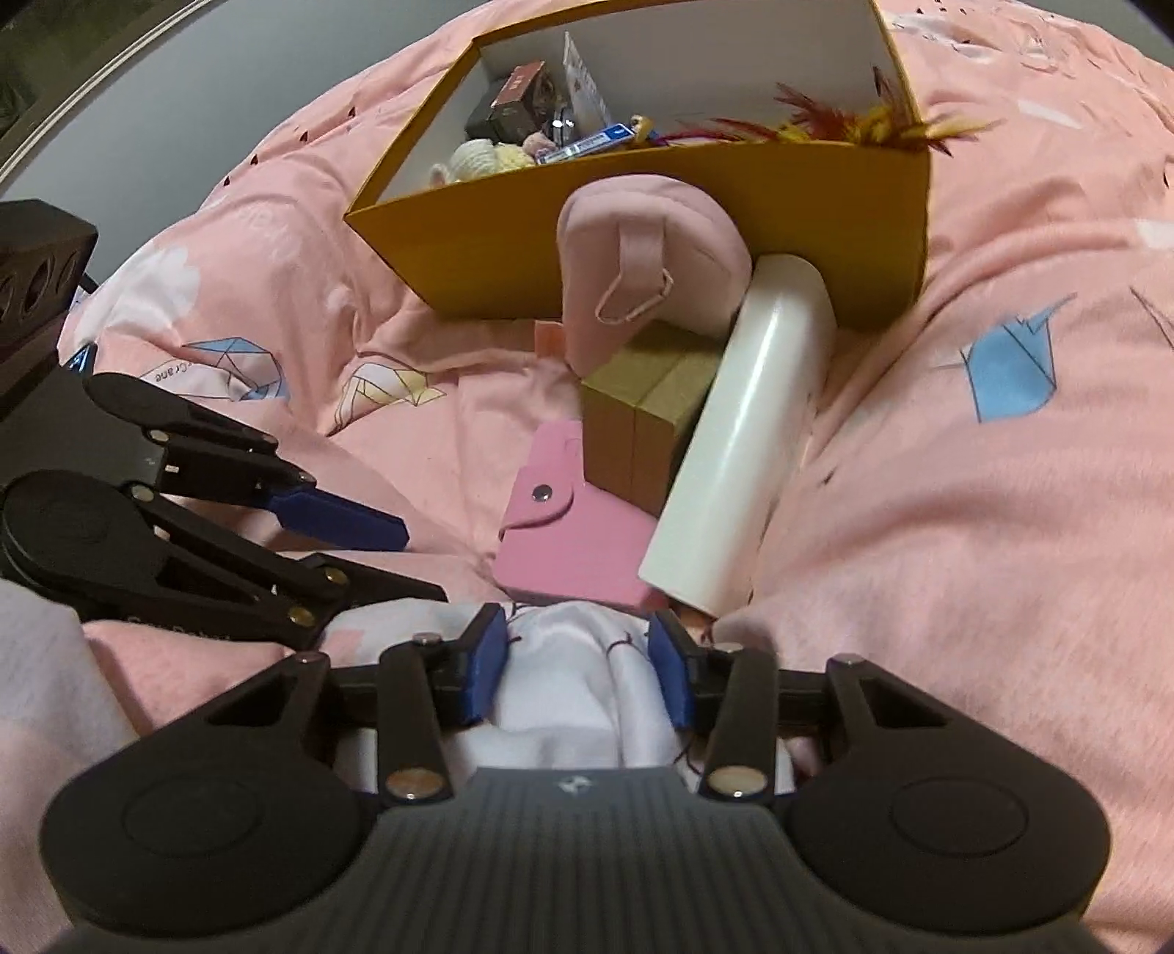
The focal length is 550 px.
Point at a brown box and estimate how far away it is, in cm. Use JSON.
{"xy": [642, 402], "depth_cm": 21.1}
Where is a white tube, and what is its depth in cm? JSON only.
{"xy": [752, 428], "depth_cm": 20.6}
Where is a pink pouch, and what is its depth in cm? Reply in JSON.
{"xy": [646, 246], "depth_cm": 19.2}
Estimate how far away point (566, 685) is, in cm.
10.4
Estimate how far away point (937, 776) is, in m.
0.051
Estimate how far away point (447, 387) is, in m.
0.340
